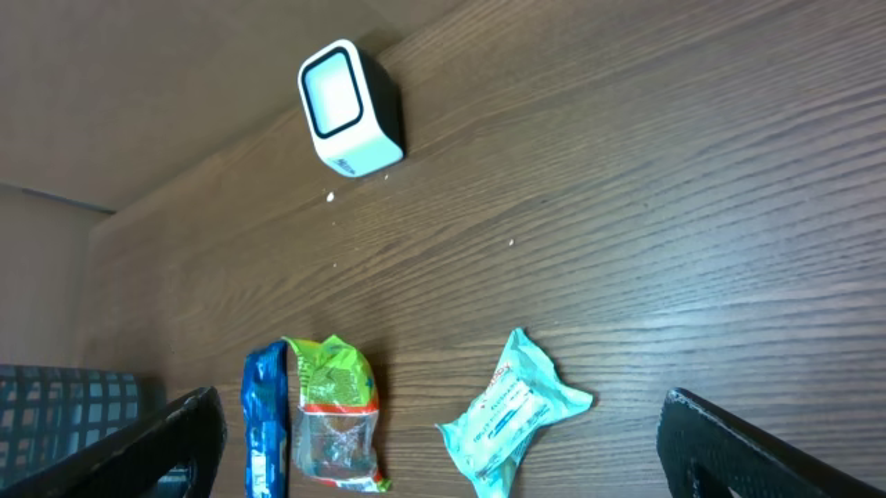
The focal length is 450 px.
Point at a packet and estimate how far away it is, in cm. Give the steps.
Position in the image: (523, 401)
Endpoints: (459, 468), (552, 367)
Span in pixels = √((552 - 459)² + (468 - 367)²) = 137 px
Real span ≈ 11.0 cm
Depth = focal length × real span / span in pixels = 450 × 11.0 / 137 = 36.1 cm
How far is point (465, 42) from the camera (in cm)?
49.6
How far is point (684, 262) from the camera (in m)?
0.34
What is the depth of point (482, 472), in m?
0.34
